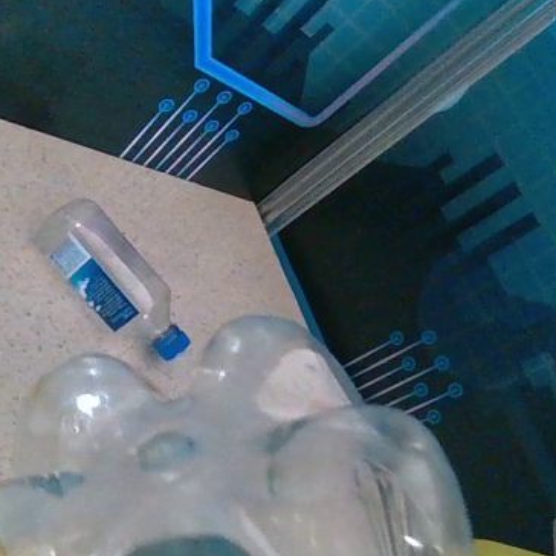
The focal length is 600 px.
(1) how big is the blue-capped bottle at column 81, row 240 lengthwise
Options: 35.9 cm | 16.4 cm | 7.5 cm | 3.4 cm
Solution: 16.4 cm
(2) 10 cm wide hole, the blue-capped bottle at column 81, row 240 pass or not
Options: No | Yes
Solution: Yes
